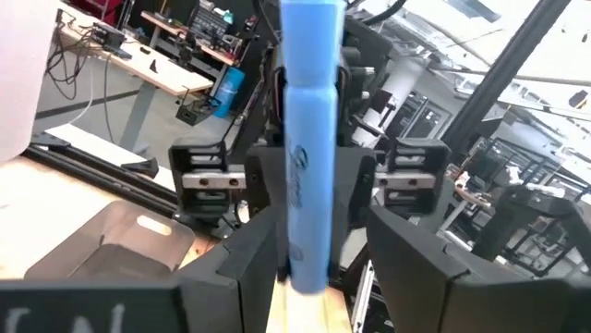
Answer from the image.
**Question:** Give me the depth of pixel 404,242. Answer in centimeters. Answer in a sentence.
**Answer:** The distance between the lens and pixel 404,242 is 7.6 centimeters.

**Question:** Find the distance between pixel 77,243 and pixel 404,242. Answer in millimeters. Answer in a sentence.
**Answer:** The 3D distance between pixel 77,243 and pixel 404,242 comes to 459 millimeters.

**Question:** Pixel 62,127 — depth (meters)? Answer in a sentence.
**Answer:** Seen from the camera, pixel 62,127 lies at a depth of 0.691 meters.

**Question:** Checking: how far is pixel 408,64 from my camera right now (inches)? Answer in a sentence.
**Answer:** Seen from the camera, pixel 408,64 lies at a depth of 186.1 inches.

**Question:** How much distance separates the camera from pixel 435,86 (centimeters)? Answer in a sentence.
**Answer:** The estimated depth of pixel 435,86 from the camera is 475.8 centimeters.

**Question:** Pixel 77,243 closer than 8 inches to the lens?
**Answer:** No.

